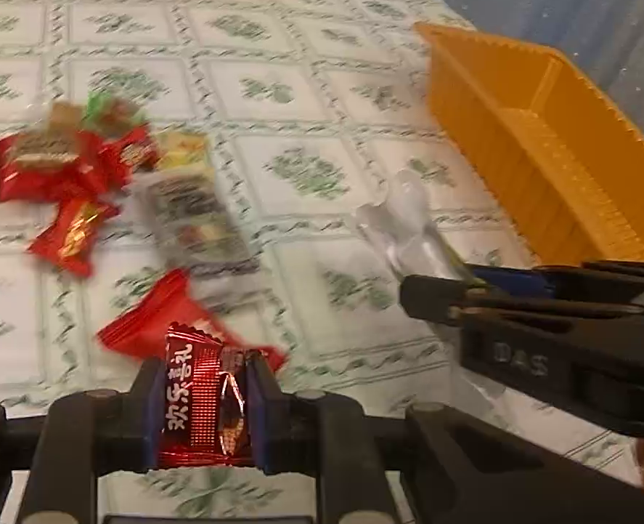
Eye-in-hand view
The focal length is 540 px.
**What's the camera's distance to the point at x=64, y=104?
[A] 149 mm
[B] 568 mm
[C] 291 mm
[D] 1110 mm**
[C]

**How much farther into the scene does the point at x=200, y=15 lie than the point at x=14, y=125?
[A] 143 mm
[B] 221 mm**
[A]

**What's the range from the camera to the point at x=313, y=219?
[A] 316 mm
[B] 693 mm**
[A]

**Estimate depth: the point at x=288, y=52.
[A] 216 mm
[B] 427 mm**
[B]

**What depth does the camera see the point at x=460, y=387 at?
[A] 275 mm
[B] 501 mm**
[A]

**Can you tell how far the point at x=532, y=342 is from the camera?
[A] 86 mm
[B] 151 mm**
[B]

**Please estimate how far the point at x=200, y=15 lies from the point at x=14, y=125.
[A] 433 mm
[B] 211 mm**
[B]

